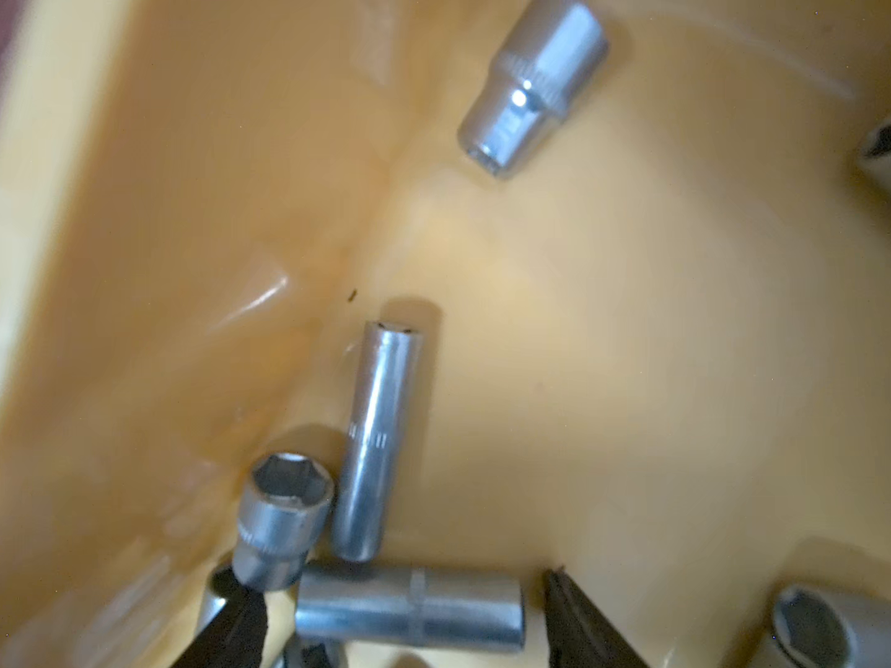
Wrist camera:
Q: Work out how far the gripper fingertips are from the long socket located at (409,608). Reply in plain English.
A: The straight-line distance between the gripper tips and the long socket located at (409,608) is 0.008 m.
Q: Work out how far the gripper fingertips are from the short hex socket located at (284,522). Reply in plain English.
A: The straight-line distance between the gripper tips and the short hex socket located at (284,522) is 0.036 m.
